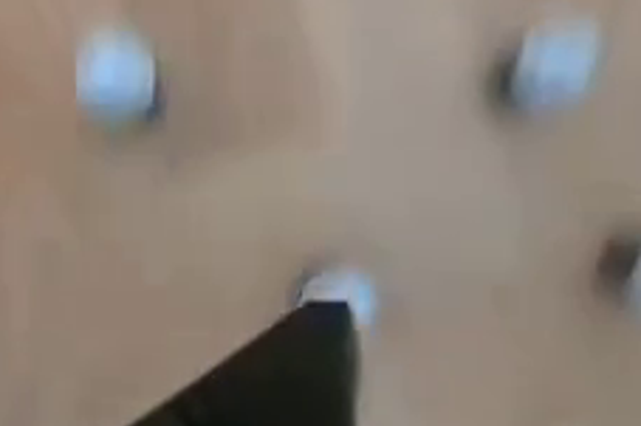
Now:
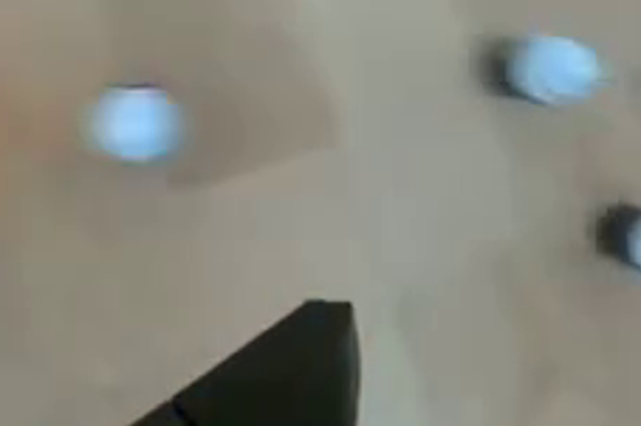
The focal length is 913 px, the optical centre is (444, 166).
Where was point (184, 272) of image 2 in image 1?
[163, 254]
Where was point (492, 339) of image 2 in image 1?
[488, 365]
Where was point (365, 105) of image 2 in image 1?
[365, 100]
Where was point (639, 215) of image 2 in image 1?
out of view
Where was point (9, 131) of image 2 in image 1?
[1, 90]
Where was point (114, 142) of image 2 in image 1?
[102, 106]
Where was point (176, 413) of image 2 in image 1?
on the gripper
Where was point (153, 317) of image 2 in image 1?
[125, 299]
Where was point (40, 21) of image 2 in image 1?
out of view
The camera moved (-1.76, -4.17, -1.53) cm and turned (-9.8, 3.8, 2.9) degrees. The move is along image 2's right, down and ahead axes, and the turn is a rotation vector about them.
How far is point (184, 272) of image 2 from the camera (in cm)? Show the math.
Same point in image 1: (163, 254)
Lens distortion: small
With the camera's turn undone = (163, 254) rotated by (9.8, -3.8, -2.9) degrees = (97, 114)
Disparity in y = 114 - 272 = -158 px
Pixels from centre = 114 - 166 = -52 px
Depth = (focal length * move down - pixels from centre * move ahead) / disparity = (913 * (-4.17) - (-52) * (-1.53)) / (-158) = (-3807.21 - 79.56) / (-158) = -3886.77 / (-158) = 24.6 cm
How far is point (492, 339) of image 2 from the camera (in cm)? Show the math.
Same point in image 1: (488, 365)
Lens distortion: small
With the camera's turn undone = (488, 365) rotated by (9.8, -3.8, -2.9) degrees = (433, 205)
Disparity in y = 205 - 339 = -134 px
Pixels from centre = 205 - 166 = 39 px
Depth = (focal length * move down - pixels from centre * move ahead) / disparity = (913 * (-4.17) - 39 * (-1.53)) / (-134) = (-3807.21 - (-59.67)) / (-134) = -3747.54 / (-134) = 28.0 cm
